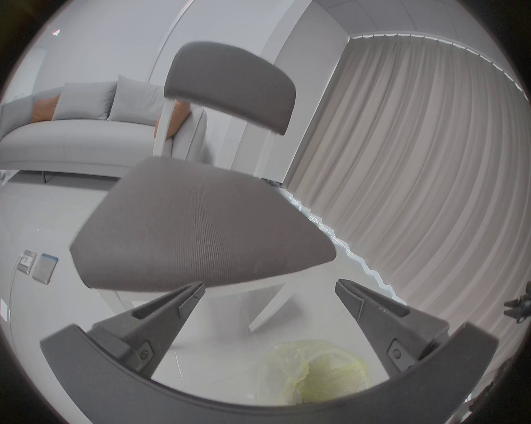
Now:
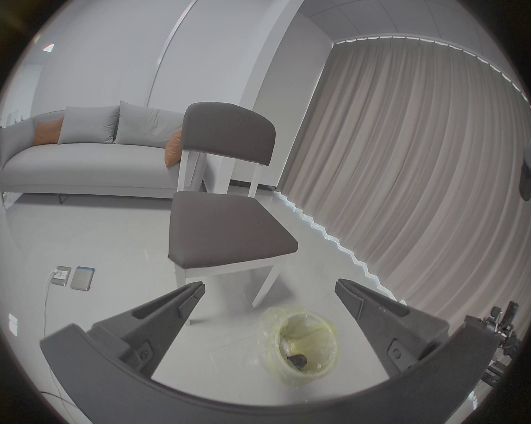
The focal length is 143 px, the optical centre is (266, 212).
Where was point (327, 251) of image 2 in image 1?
[338, 257]
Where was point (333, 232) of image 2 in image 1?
[343, 236]
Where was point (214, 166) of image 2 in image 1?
[213, 150]
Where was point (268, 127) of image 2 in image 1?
[287, 84]
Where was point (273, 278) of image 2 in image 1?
[287, 294]
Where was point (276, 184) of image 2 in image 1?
[282, 180]
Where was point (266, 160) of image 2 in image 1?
[282, 126]
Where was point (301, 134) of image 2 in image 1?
[312, 128]
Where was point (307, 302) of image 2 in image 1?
[319, 321]
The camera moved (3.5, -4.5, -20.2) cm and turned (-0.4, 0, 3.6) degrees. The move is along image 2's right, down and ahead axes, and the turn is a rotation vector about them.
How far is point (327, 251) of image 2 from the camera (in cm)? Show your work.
Match in image 1: (338, 257)
Lens distortion: too large to triangulate
Depth by eye ~ 132.0 cm
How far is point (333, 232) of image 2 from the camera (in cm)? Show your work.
Match in image 1: (343, 236)
Lens distortion: too large to triangulate
Depth by eye ~ 156.8 cm
